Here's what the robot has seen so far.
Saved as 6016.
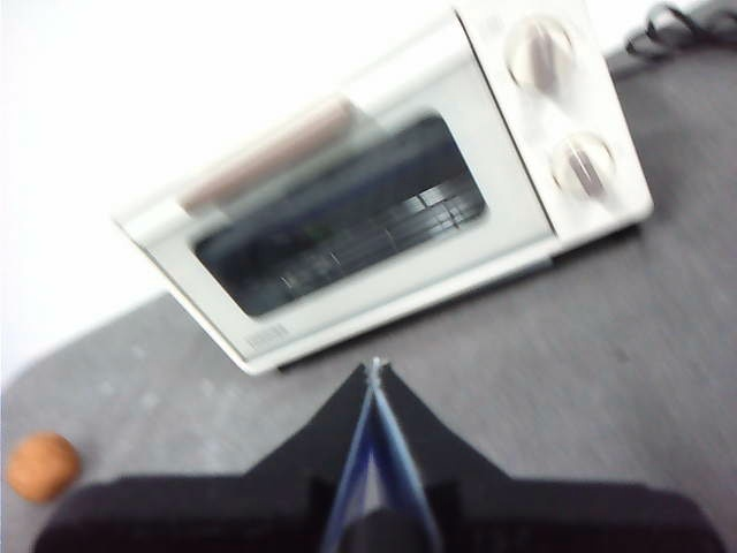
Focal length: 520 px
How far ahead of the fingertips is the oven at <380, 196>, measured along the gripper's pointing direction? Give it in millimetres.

258mm

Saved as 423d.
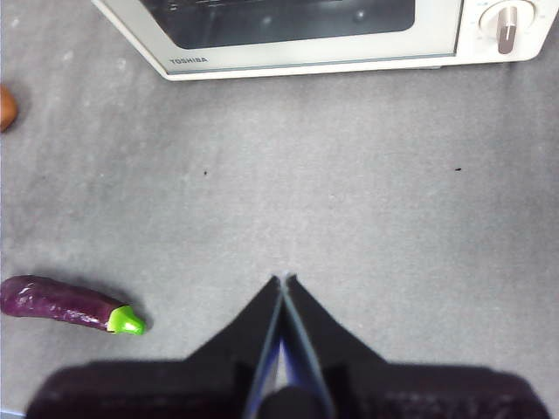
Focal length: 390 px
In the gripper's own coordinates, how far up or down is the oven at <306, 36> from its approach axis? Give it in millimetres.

up by 88mm

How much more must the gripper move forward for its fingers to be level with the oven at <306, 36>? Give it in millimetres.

271mm

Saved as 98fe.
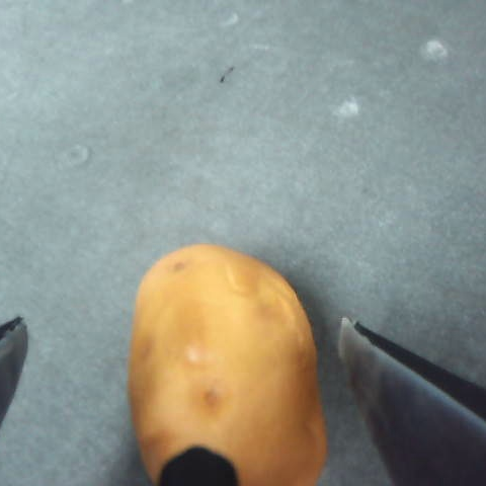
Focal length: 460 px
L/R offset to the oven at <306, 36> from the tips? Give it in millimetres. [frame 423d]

right by 18mm

